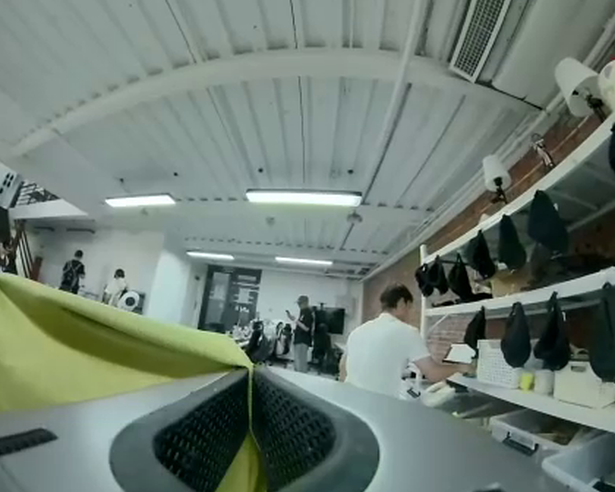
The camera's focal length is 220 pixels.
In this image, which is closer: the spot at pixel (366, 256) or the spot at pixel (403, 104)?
spot at pixel (403, 104)
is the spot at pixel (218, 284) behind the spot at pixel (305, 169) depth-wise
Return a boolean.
true
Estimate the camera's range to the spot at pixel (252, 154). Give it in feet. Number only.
7.3
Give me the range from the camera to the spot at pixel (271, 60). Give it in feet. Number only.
3.9
